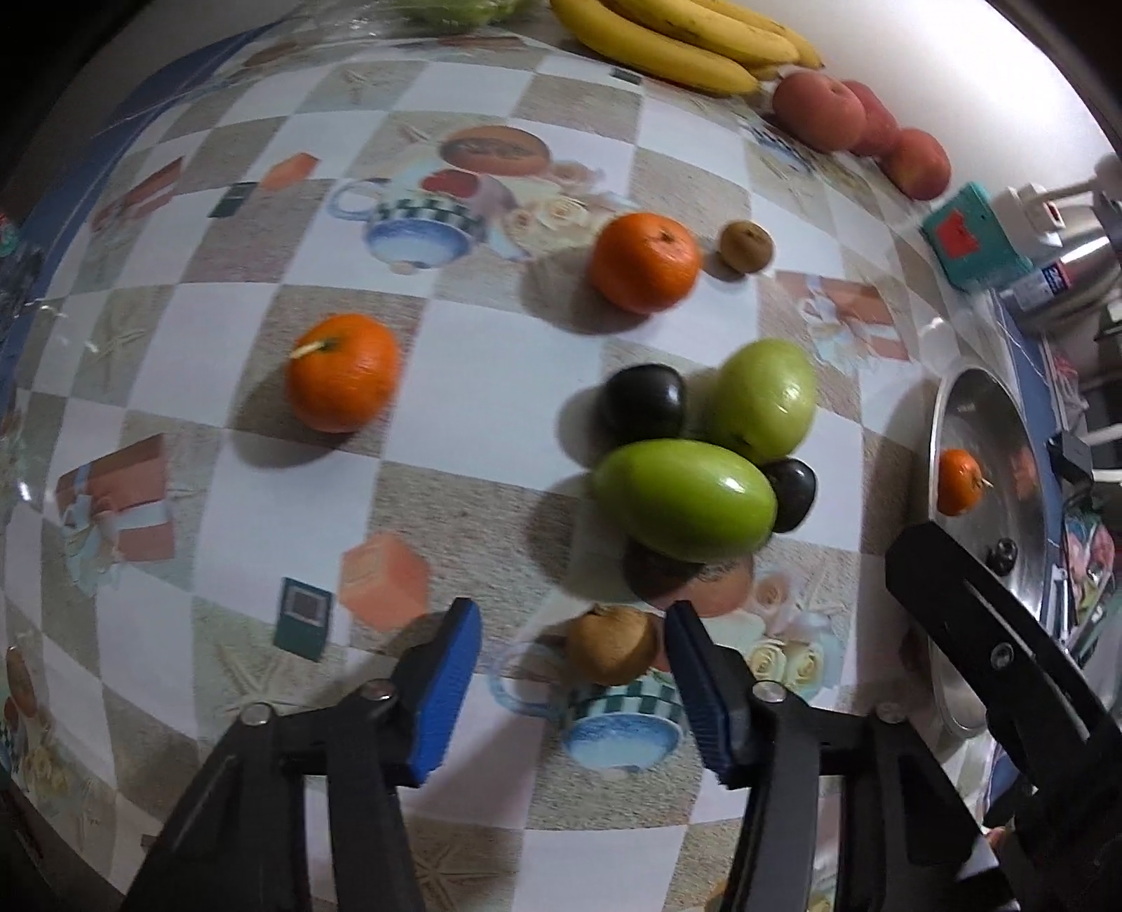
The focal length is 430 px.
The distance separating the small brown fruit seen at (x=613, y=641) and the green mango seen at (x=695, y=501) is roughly 1.8 in.
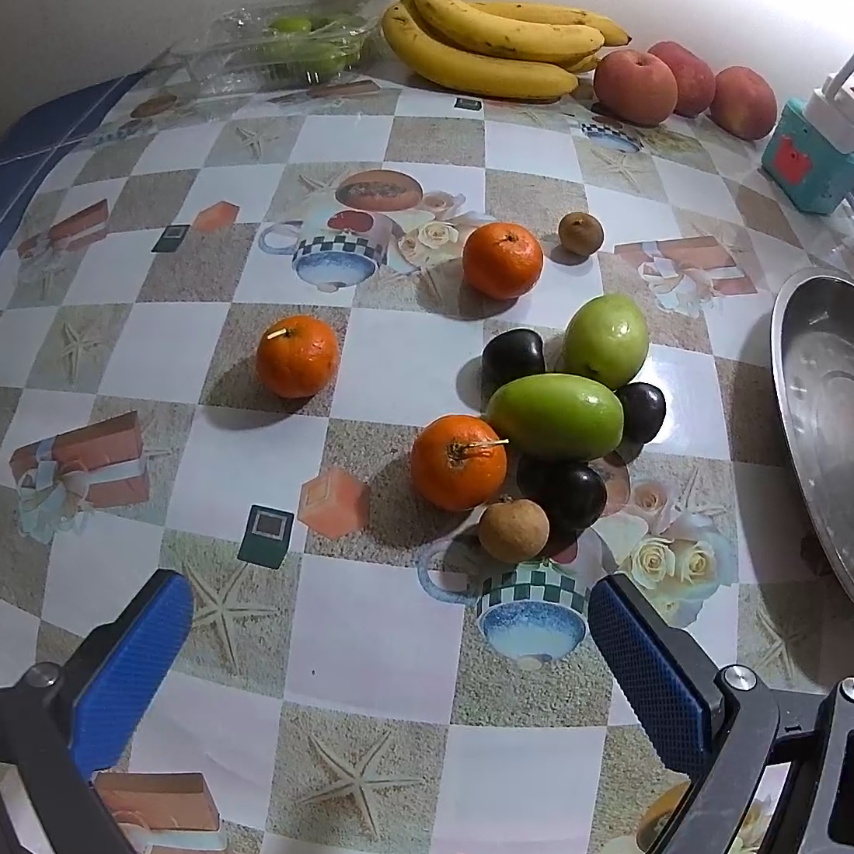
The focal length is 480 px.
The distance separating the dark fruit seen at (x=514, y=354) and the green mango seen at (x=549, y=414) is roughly 1.4 in.
